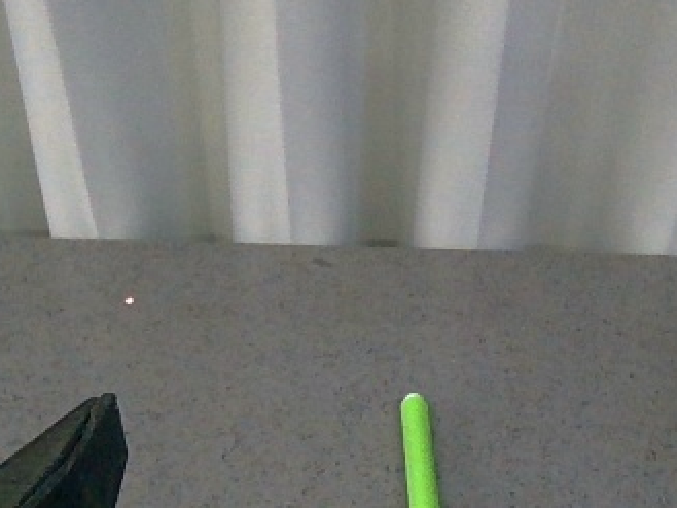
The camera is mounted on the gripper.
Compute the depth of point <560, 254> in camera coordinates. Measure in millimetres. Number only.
650
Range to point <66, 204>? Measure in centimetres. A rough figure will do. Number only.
64
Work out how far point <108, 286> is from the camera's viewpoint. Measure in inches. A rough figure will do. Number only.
24
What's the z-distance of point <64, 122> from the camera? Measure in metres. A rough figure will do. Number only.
0.59
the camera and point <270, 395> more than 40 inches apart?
No.
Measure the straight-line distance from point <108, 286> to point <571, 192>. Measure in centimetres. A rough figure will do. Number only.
38
